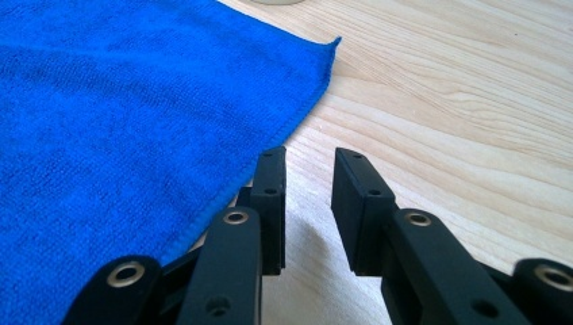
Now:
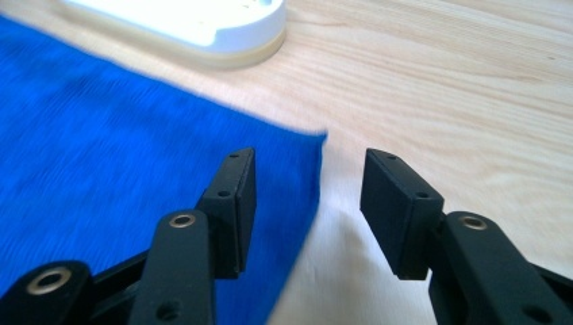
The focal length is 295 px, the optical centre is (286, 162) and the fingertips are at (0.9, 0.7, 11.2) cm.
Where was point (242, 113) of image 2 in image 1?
[277, 27]
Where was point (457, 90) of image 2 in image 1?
[440, 42]
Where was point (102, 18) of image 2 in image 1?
out of view
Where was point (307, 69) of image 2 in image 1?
[329, 13]
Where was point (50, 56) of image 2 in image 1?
out of view
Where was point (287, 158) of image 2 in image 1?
[309, 59]
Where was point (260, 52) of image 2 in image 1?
out of view
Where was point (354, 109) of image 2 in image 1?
[361, 42]
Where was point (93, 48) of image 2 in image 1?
out of view
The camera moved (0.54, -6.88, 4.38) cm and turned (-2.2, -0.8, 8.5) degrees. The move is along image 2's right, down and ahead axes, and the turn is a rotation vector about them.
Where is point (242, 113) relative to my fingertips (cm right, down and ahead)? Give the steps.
In image 1: (277, 27)
Lens distortion: small
Without the rotation = (277, 27) rotated by (2.2, 0.8, -8.5) degrees = (260, 16)
Disparity in y = 16 − 113 = -97 px
Pixels from centre = 16 − 162 = -146 px
Depth = (focal length × move down − pixels from centre × move ahead) ÷ disparity = (295 × (-6.88) − (-146) × 4.38) ÷ (-97) = (-2029.6 − (-639.48)) ÷ (-97) = -1390.12 ÷ (-97) = 14.3 cm
Right of the camera = (x − centre x) × depth ÷ focal length = (242 − 286) × 14.3 ÷ 295 = -2.1 cm
Down from the camera = (y − centre y) × depth ÷ focal length = (113 − 162) × 14.3 ÷ 295 = -2.4 cm
From the fingertips = (right, down, depth) − fingertips = (-2.1, -2.4, 14.3) − (0.9, 0.7, 11.2) = (-3.0, -3.1, 3.1) cm
Between the fingers? no
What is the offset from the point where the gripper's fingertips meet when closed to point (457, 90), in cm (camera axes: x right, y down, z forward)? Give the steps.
In image 1: (440, 42)
Lens distortion: small
Without the rotation = (440, 42) rotated by (2.2, 0.8, -8.5) degrees = (427, 5)
Disparity in y = 5 − 90 = -85 px
Pixels from centre = 5 − 162 = -157 px
Depth = (focal length × move down − pixels from centre × move ahead) ÷ disparity = (295 × (-6.88) − (-157) × 4.38) ÷ (-85) = (-2029.6 − (-687.66)) ÷ (-85) = -1341.94 ÷ (-85) = 15.8 cm
Right of the camera = (x − centre x) × depth ÷ focal length = (457 − 286) × 15.8 ÷ 295 = 9.2 cm
Down from the camera = (y − centre y) × depth ÷ focal length = (90 − 162) × 15.8 ÷ 295 = -3.9 cm
From the fingertips = (right, down, depth) − fingertips = (9.2, -3.9, 15.8) − (0.9, 0.7, 11.2) = (8.3, -4.6, 4.6) cm
Between the fingers? no
